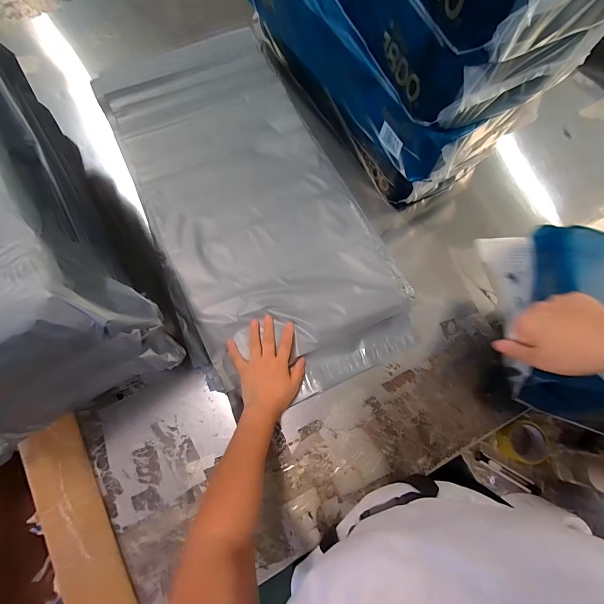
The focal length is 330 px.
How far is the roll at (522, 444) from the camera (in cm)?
80.7
